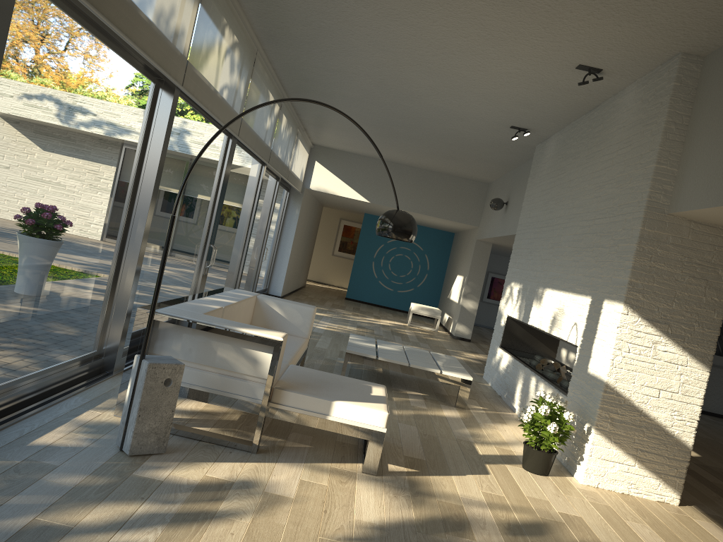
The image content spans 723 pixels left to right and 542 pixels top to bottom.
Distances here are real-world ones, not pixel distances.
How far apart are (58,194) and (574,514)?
3446mm

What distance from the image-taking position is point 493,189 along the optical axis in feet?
37.2

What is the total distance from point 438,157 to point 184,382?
7.54 metres

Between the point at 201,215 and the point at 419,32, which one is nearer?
the point at 419,32

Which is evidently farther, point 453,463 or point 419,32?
point 419,32

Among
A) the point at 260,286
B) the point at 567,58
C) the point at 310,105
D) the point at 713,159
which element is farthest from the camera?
the point at 260,286

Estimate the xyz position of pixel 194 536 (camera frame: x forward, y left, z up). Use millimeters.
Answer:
(2455, 655, -1074)

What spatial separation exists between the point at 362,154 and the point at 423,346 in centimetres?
403

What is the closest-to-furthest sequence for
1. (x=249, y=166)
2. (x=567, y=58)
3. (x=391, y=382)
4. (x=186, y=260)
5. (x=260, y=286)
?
(x=567, y=58) → (x=186, y=260) → (x=391, y=382) → (x=249, y=166) → (x=260, y=286)

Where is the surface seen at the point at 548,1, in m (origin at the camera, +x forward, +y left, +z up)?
(3.99, -1.19, 1.66)

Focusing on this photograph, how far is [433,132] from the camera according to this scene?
8.56 metres

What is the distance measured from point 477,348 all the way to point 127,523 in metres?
9.38

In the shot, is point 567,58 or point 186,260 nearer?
point 567,58

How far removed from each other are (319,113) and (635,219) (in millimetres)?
5564

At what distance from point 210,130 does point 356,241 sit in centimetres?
1381

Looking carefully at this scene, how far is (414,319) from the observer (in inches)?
565

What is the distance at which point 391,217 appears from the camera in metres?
4.11

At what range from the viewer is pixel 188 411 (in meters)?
3.98

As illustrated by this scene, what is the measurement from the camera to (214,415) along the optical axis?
13.2 ft

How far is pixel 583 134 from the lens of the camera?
6.08 meters

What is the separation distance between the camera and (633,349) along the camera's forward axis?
4.31 metres

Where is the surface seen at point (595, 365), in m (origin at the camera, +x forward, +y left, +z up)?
(4.52, -1.69, -0.74)

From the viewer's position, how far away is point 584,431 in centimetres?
445
